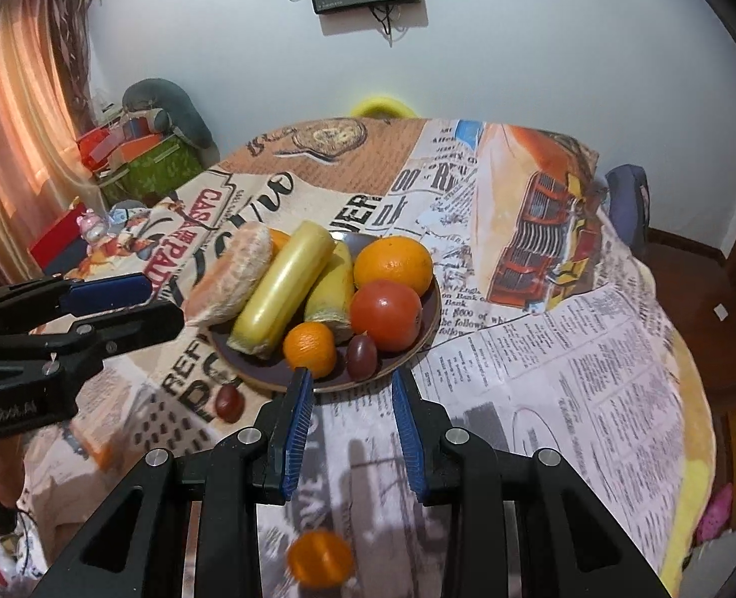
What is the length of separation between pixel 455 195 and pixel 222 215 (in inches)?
12.72

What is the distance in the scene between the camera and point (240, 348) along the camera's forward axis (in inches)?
7.68

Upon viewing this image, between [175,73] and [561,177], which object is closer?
[561,177]

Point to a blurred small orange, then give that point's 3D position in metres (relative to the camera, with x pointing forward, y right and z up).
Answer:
(318, 558), at (0.112, -0.022, -0.129)

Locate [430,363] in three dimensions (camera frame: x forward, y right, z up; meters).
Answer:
(0.215, 0.044, -0.046)

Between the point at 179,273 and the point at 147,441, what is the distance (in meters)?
0.197

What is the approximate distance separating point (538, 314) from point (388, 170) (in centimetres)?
30.8

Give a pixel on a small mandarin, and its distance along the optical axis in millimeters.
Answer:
(310, 348), 187 millimeters

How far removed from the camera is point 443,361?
0.215 metres

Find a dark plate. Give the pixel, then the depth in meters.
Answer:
[258,367], 0.207 meters

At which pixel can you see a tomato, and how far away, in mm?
(386, 315), 192 mm

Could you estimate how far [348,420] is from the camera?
189mm

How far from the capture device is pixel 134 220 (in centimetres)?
34.9

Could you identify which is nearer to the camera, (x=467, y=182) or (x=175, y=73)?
(x=467, y=182)

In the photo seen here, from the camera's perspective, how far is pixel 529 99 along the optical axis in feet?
2.985

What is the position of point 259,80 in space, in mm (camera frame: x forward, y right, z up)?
(1073, -470, 988)

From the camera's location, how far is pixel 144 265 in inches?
12.72

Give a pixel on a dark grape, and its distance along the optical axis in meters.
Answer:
(360, 354), 0.184 meters

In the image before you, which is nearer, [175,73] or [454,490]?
[454,490]

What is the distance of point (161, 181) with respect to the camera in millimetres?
1181

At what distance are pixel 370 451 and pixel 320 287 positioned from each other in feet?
0.400

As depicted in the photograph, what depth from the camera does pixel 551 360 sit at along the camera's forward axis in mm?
195
